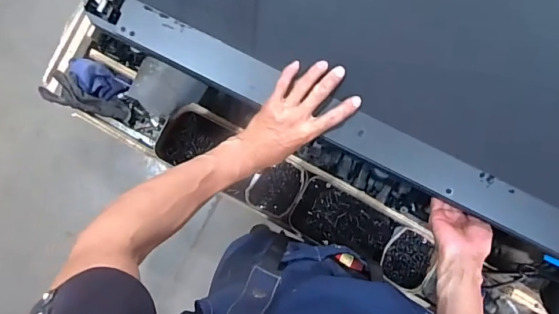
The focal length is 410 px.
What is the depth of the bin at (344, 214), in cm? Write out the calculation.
Endpoints: (299, 200), (385, 246)
Actual size ≈ 20.9 cm
Apparent size = √((385 − 299)² + (246 − 200)²) = 98 px
Depth = focal length × actual size ÷ apparent size = 410 × 20.9 ÷ 98 = 87.4 cm
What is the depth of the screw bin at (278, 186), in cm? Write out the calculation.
Endpoints: (288, 162), (261, 210)
Actual size ≈ 11.8 cm
Apparent size = √((288 − 261)² + (210 − 162)²) = 55 px
Depth = focal length × actual size ÷ apparent size = 410 × 11.8 ÷ 55 = 88.0 cm
